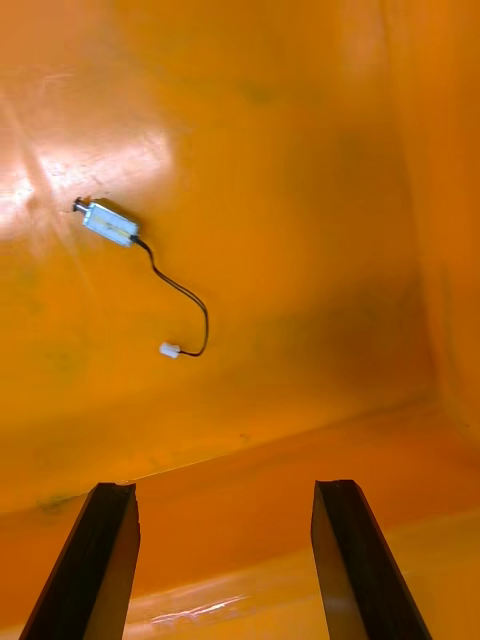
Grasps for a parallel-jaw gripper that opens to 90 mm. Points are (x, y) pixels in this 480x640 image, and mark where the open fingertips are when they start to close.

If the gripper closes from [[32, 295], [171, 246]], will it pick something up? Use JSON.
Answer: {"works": false, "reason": "slips"}

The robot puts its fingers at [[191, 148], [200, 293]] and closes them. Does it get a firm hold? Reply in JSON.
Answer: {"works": false, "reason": "misses"}

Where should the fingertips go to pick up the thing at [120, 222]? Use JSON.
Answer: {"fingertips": [[97, 255], [126, 183]]}

